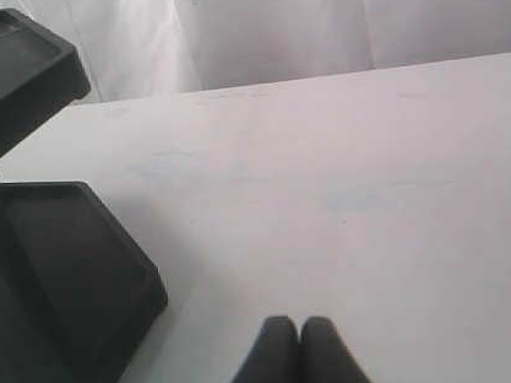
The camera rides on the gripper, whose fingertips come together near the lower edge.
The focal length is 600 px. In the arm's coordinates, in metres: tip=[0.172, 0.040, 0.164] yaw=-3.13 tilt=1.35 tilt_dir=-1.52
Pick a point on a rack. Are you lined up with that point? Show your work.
Rack: at (7, 266)
Spot straight below the gripper: below the image
Error right in the image ≈ -0.125 m
Error up in the image ≈ 0.116 m
Image right, in the arm's axes = (cos(yaw), sin(yaw)) = (cos(-3.13), sin(-3.13)) = (-1.000, -0.012)
Image up, in the arm's axes = (-sin(yaw), cos(yaw)) = (0.012, -1.000)
Move = error right × image right + error up × image up = -0.125 × (-1.000, -0.012) + 0.116 × (0.012, -1.000) = (0.126, -0.115) m
New position = tip + move = (0.172, 0.040) + (0.126, -0.115) = (0.298, -0.075) m
Distance to move = √(0.126² + (-0.115)²) = 0.171 m
Lined up (within 0.02 m)? 0.171 ≥ 0.02, so no
